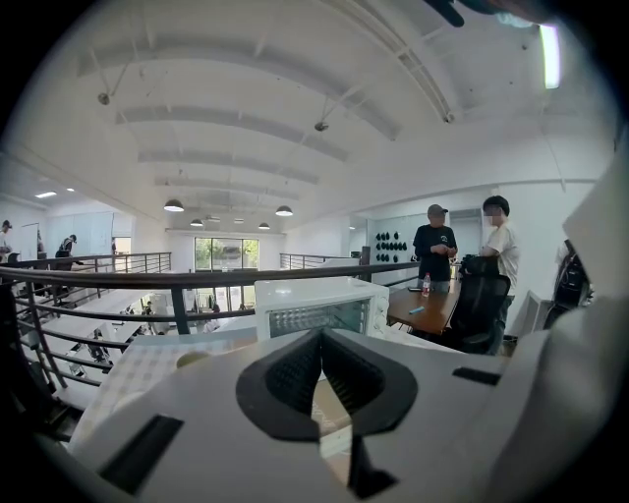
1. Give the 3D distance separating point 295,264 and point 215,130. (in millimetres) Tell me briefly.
The Euclidean distance from point 295,264 to point 215,130 measures 5012 millimetres.
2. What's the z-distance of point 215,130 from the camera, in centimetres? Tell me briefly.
Looking through the camera, point 215,130 is about 224.1 centimetres away.
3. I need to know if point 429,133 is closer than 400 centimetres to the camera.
yes
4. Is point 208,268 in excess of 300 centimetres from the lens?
yes
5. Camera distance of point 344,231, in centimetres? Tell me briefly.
In camera coordinates, point 344,231 has a depth of 439.1 centimetres.
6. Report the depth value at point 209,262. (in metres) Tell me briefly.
Point 209,262 is at a depth of 5.669 metres.
